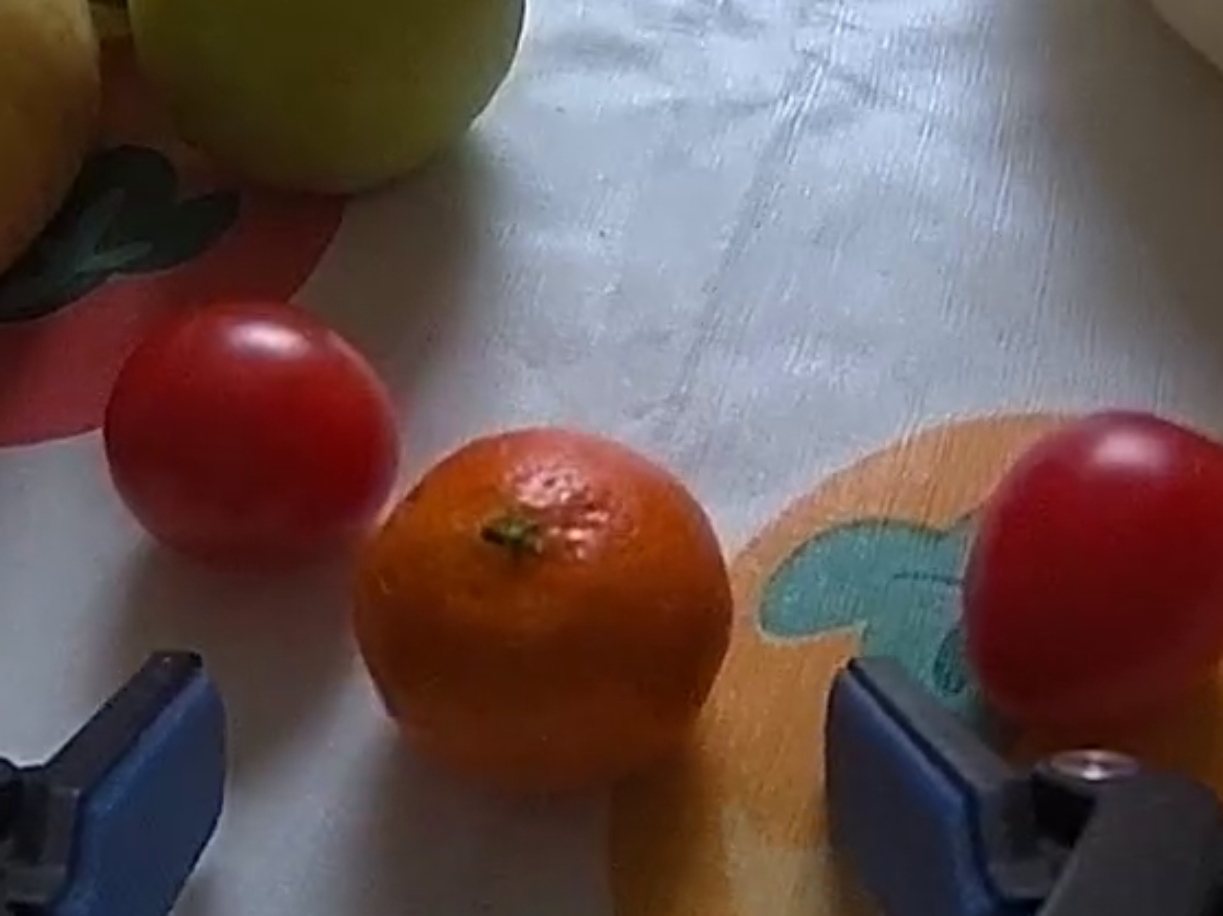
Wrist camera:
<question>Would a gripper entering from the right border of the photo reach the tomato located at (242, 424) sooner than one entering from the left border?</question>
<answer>No</answer>
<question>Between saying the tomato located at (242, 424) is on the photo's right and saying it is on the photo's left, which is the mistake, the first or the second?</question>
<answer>The first</answer>
